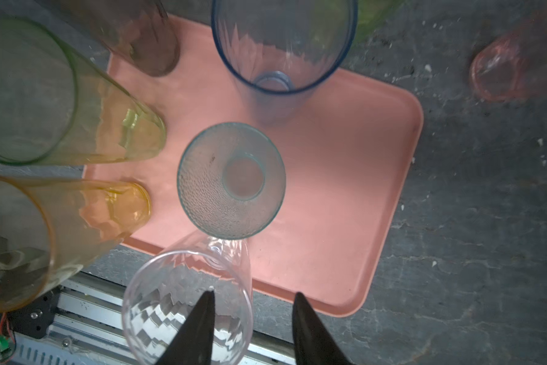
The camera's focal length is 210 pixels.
> Estimate the sideways and vertical offset of the salmon-pink tray located at (346, 144) from the gripper's line of sight.
11.9 cm right; 1.4 cm up
> Advance the TCP 46 cm along its approach direction: would it remain short of the salmon-pink tray located at (346, 144)? Return a boolean.
false
